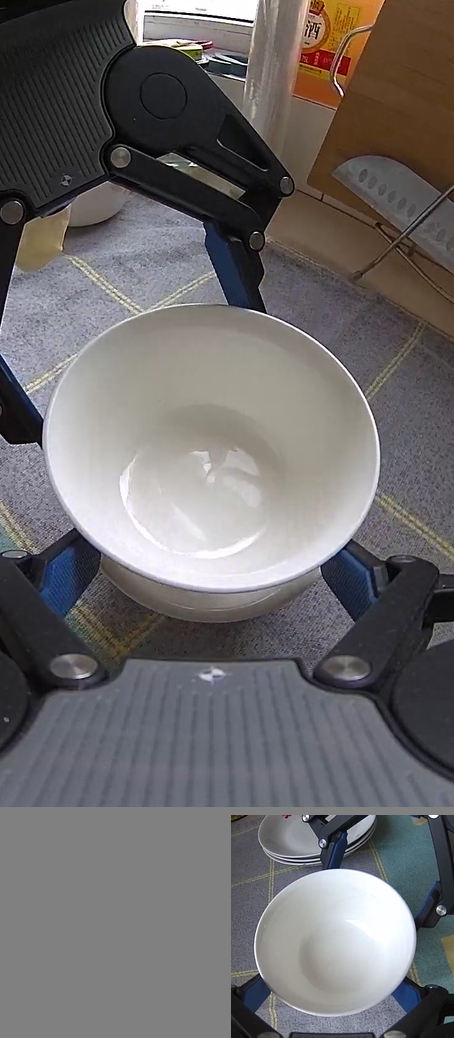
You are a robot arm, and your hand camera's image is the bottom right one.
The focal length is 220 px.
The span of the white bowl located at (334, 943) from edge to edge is 10.7 centimeters.
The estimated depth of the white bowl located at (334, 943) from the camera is 17.4 centimeters.
